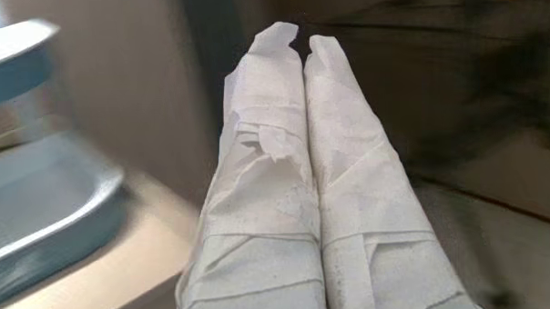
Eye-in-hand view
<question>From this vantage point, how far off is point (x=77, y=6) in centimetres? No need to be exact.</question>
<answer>121 cm</answer>
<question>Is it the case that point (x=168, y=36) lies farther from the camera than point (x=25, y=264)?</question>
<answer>yep</answer>
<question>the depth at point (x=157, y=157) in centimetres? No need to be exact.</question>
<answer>140 cm</answer>
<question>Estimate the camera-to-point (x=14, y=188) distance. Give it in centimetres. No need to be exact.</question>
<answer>96 cm</answer>
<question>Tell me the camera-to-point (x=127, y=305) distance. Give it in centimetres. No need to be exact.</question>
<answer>64 cm</answer>
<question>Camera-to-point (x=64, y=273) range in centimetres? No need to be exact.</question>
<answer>72 cm</answer>
